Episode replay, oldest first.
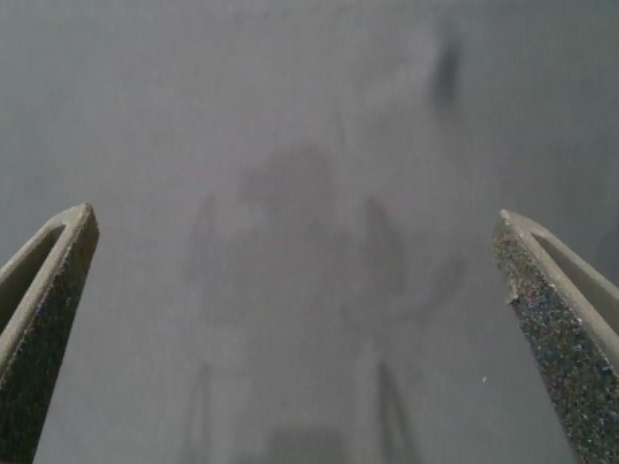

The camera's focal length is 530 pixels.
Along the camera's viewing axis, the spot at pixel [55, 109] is thirty-six centimetres out.
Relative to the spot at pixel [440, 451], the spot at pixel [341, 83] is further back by eight centimetres.
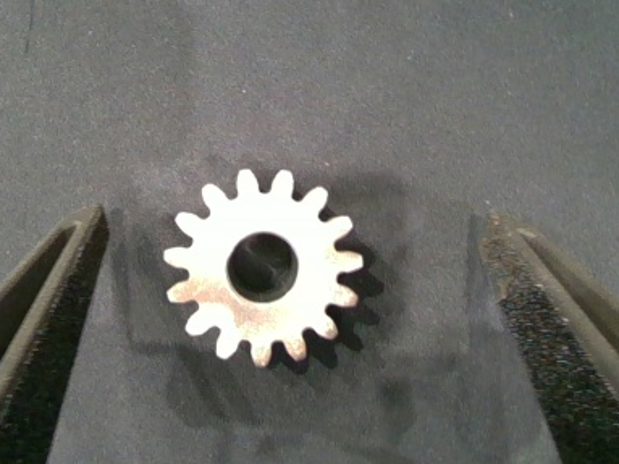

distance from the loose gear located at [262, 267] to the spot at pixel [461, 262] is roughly five centimetres
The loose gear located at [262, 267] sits fourteen centimetres from the camera.
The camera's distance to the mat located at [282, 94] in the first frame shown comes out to thirty-six centimetres.
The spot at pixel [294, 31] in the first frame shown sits thirty-eight centimetres from the camera.
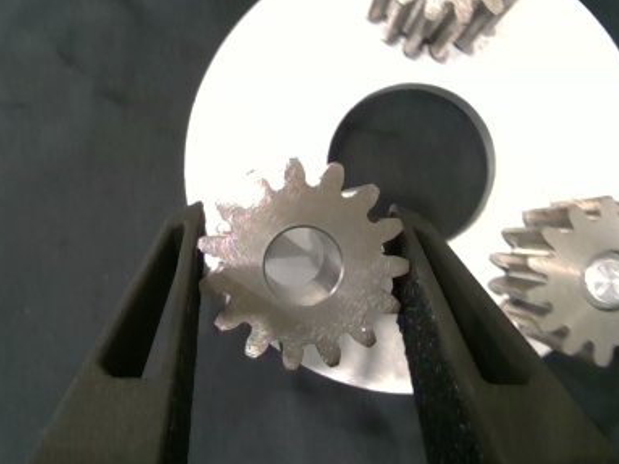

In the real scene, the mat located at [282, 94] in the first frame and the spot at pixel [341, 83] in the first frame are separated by four centimetres, point to point.
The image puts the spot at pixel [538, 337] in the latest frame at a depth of fifteen centimetres.
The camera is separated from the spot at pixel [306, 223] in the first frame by thirty-three centimetres.
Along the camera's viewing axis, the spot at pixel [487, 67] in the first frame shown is thirty-seven centimetres out.
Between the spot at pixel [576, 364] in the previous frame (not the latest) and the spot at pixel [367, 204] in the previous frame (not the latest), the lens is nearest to the spot at pixel [576, 364] in the previous frame (not the latest).
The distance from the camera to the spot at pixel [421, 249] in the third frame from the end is thirty-three centimetres.
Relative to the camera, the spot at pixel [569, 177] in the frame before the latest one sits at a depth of fifteen centimetres.
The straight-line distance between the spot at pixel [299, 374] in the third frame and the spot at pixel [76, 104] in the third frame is twelve centimetres.
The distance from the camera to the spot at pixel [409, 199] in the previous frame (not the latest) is fourteen centimetres.
